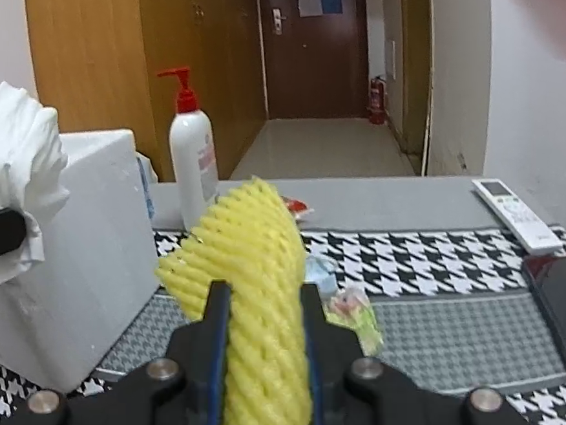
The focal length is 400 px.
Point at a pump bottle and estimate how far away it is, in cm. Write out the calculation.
Position in the image: (191, 158)
Edge pixels: (170, 150), (213, 144)
Span in the image = sqrt((213 - 170)^2 + (150 - 144)^2) = 43 px
Real span ≈ 5.2 cm
Distance = focal length * real span / span in the image = 400 * 5.2 / 43 = 48.4 cm
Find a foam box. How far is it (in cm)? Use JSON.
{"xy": [94, 267], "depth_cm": 28.7}
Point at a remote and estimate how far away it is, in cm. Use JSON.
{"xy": [514, 213], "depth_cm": 41.7}
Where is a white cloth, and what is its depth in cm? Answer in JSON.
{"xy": [10, 153], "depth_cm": 15.1}
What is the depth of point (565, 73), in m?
1.069
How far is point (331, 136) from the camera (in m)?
3.415
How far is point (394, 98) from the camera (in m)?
3.138
